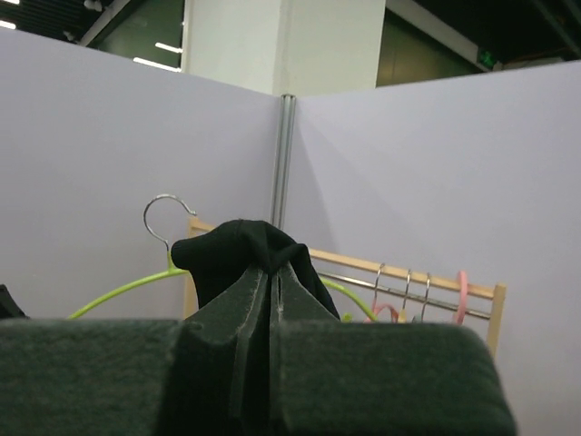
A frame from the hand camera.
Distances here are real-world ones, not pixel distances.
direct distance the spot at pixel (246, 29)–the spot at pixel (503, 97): 31.9 inches.
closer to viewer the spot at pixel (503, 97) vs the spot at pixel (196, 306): The spot at pixel (503, 97).
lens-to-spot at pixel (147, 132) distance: 30.5 inches.
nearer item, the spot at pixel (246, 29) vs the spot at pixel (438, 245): The spot at pixel (438, 245).
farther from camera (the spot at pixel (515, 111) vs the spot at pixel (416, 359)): The spot at pixel (515, 111).
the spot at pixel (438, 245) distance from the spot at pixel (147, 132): 25.7 inches.
